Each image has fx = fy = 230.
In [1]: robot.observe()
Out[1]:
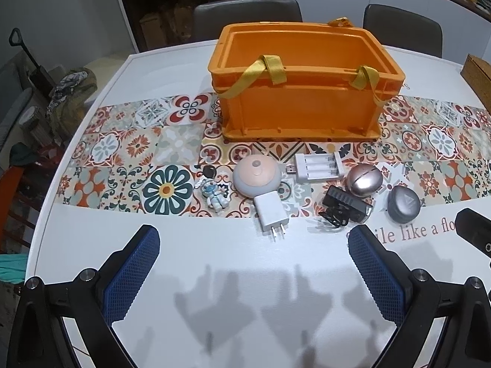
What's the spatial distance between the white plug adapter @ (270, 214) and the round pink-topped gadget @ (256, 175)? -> About 0.060 metres
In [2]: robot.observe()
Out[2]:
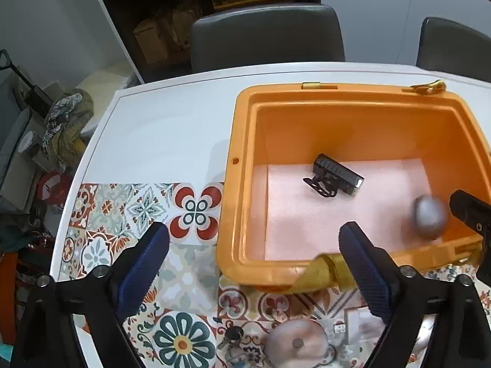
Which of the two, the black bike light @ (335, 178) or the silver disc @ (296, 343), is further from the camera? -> The black bike light
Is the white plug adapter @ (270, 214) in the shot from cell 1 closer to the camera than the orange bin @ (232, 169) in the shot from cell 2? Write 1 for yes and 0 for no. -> 0
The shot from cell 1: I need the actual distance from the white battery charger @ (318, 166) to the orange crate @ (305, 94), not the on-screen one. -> About 0.116 metres
